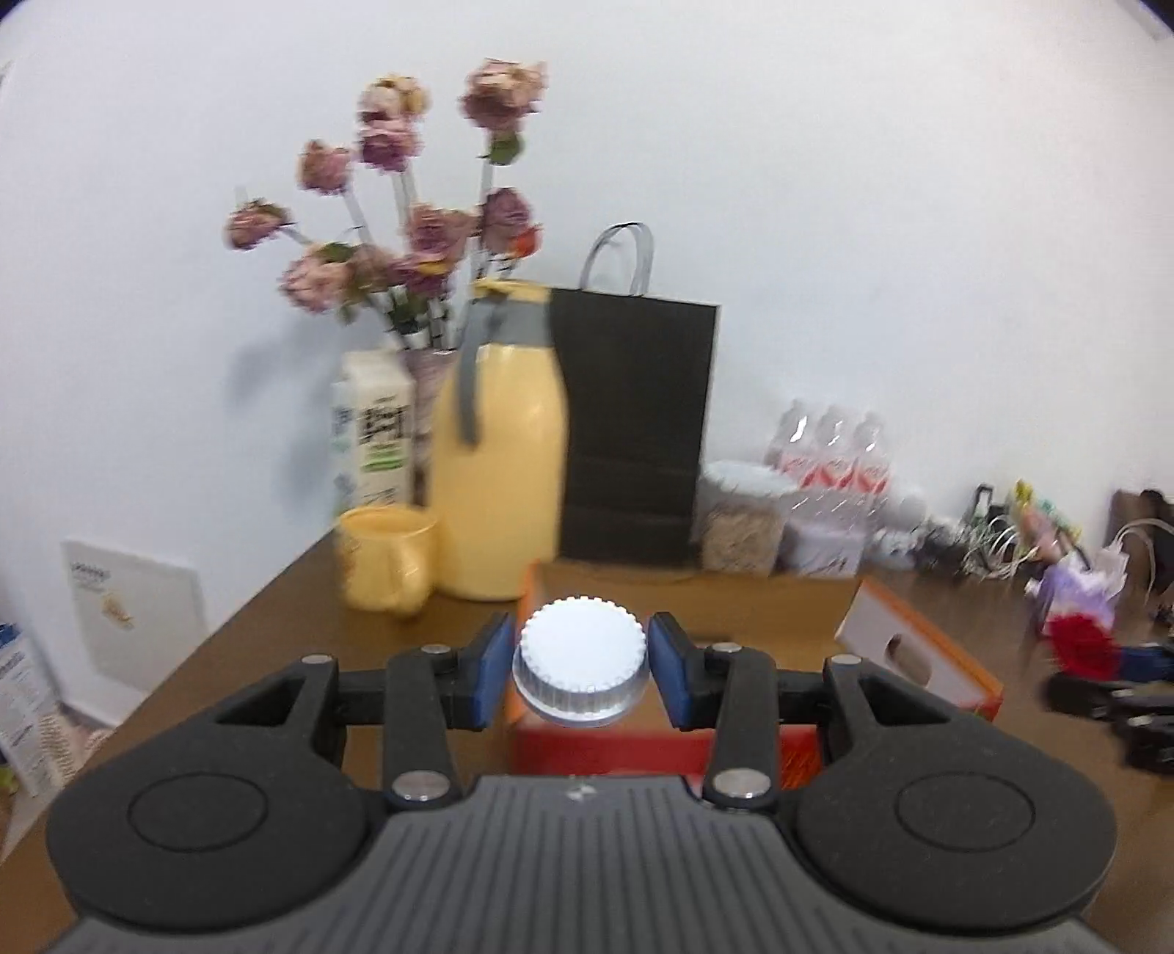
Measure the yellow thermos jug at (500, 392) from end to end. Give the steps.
Real size ≈ 31.0 cm
Edge pixels: (490, 599), (507, 280)
Apparent size = √((507 - 490)² + (599 - 280)²) = 319 px
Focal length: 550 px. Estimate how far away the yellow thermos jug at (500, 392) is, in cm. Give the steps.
Depth = focal length · real size / apparent size = 550 · 31.0 / 319 = 53.4 cm
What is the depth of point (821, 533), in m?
0.674
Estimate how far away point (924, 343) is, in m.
0.735
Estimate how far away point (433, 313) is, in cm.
60.7
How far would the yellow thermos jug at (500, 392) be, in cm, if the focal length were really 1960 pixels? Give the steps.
Depth = focal length · real size / apparent size = 1960 · 31.0 / 319 = 190.5 cm
